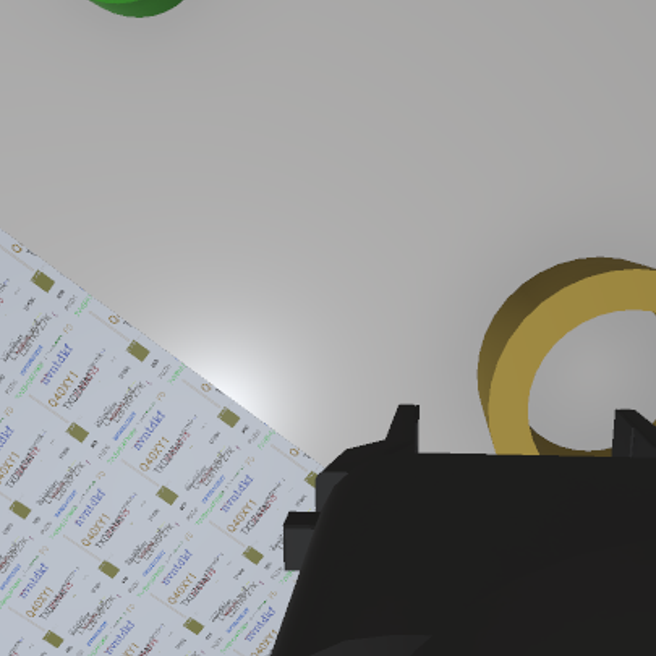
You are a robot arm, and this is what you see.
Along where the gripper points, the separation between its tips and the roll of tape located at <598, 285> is 7.1 cm.
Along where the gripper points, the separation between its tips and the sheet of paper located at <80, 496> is 11.8 cm.
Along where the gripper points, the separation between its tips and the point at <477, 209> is 11.8 cm.
